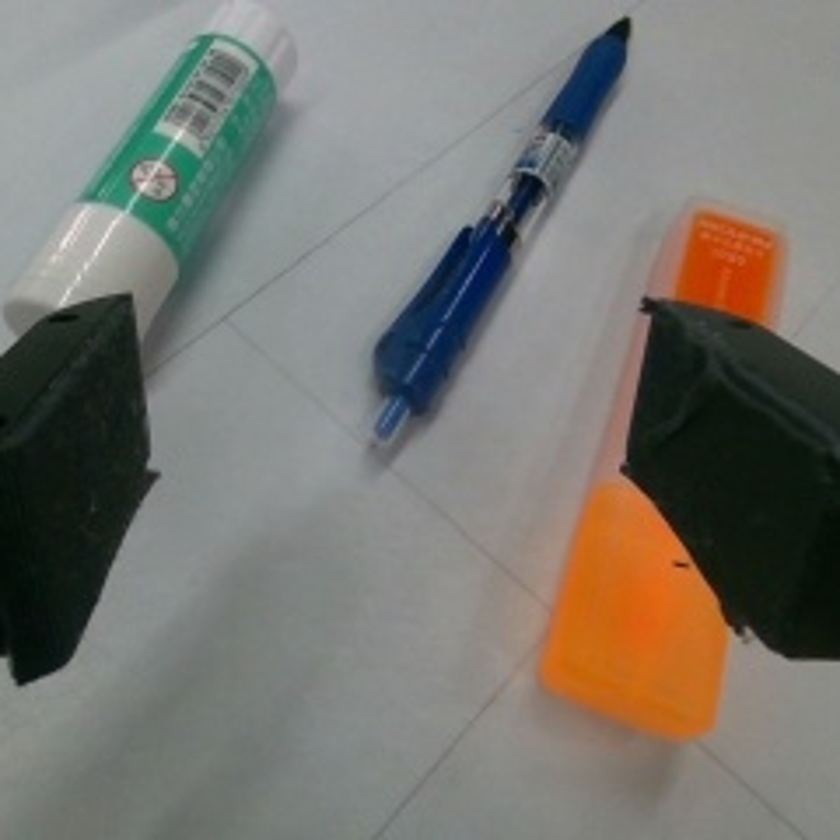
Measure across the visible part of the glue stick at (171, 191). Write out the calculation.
Actual size ≈ 2.3 cm
Opposite edges: (113, 151), (208, 217)
Size in the image = sqrt((208 - 113)^2 + (217 - 151)^2) = 116 px
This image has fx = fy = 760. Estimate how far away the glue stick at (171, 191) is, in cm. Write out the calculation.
Depth = focal length * actual size / size in the image = 760 * 2.3 / 116 = 15.1 cm
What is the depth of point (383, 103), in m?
0.201
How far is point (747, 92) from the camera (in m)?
0.207
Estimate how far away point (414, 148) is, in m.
0.193
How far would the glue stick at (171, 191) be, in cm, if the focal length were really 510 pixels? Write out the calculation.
Depth = focal length * actual size / size in the image = 510 * 2.3 / 116 = 10.1 cm
